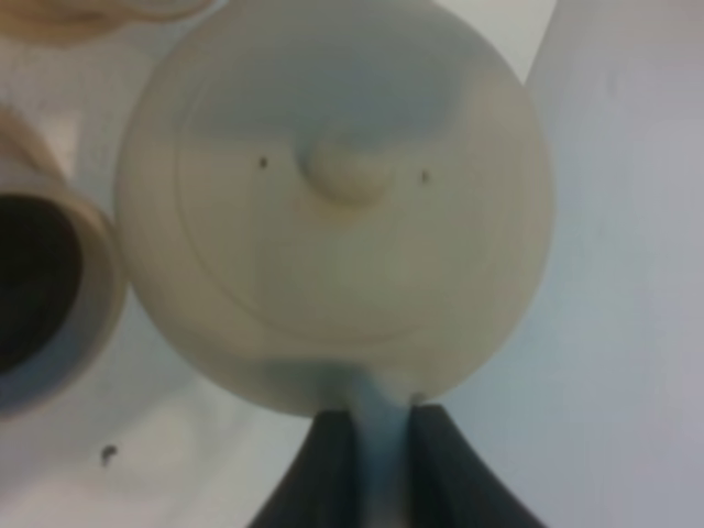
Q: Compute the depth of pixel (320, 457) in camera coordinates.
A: About 0.097 m.
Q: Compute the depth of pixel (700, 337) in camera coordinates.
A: About 0.347 m.
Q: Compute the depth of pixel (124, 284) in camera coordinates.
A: About 0.149 m.
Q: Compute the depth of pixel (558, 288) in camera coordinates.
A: About 0.385 m.
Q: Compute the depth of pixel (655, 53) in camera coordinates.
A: About 0.369 m.
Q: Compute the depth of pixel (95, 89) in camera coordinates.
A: About 0.172 m.
